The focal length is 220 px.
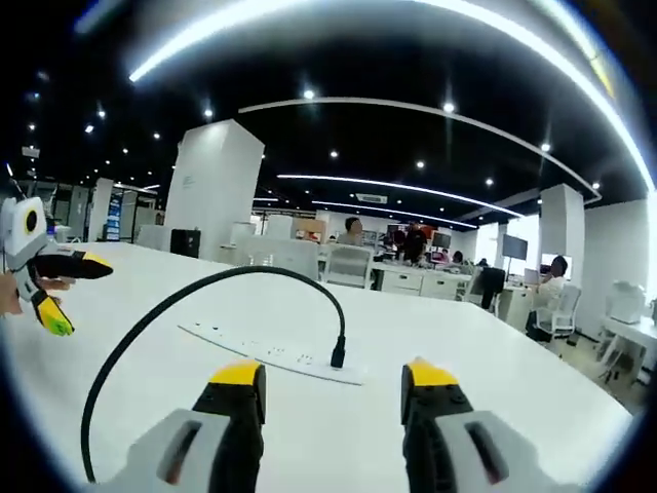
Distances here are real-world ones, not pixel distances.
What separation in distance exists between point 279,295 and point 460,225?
19.255 feet

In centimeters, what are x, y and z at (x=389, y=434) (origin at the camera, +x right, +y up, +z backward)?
(5.3, -16.0, -14.6)

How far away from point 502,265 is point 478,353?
20.367 feet

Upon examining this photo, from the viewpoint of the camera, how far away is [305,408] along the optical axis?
7.05 inches

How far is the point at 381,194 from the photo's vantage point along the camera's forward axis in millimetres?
4938

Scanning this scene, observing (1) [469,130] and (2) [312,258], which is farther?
(1) [469,130]

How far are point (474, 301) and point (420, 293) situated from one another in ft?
1.976

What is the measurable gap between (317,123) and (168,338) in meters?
3.698

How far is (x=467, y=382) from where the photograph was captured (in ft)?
0.745

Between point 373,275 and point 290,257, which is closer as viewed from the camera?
point 290,257

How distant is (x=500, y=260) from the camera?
4691 millimetres

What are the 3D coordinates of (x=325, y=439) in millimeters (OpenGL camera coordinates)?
(-5, -153, -139)

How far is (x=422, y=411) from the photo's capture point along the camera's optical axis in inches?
2.42

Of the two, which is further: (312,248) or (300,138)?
(300,138)

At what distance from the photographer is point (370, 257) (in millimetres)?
2038

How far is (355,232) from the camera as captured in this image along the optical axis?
308.4cm

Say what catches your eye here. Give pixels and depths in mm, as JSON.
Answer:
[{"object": "white port strip", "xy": [269, 354], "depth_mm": 270}]

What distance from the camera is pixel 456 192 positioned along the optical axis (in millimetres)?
4540
